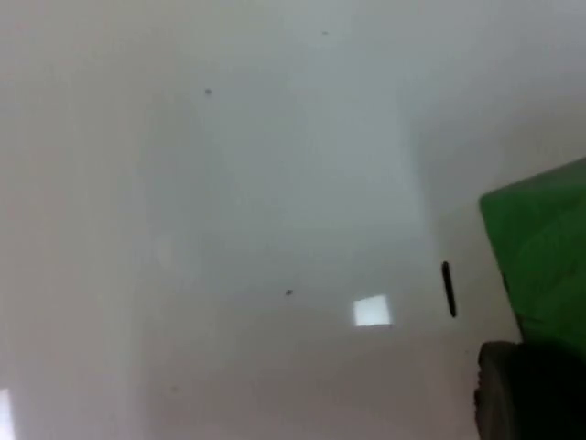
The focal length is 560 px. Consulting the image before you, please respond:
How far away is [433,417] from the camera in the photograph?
128mm

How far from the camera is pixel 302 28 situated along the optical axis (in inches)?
5.10

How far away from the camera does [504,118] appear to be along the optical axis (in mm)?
139

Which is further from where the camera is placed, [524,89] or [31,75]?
[524,89]

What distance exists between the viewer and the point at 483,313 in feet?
0.43

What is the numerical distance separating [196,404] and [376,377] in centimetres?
4.0

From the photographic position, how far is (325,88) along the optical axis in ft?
0.43

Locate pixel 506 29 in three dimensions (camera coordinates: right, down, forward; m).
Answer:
(0.052, -0.050, 0.141)

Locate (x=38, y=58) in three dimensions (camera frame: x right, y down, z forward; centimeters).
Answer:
(-5.3, -3.5, 11.7)

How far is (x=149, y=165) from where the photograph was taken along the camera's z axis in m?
0.12

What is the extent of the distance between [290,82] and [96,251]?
0.06 meters

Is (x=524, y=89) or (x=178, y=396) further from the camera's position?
(x=524, y=89)

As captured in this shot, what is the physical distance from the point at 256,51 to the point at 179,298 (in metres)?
0.06

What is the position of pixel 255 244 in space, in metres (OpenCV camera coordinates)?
(-0.009, 0.003, 0.125)

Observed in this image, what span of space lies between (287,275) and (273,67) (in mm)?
47

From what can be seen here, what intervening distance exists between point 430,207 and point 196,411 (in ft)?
0.23

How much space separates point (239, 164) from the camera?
12.5cm

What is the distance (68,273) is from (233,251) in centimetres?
3.4

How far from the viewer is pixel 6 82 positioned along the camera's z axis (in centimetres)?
11.6

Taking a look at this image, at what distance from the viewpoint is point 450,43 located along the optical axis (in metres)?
0.14

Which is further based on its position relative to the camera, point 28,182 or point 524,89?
point 524,89
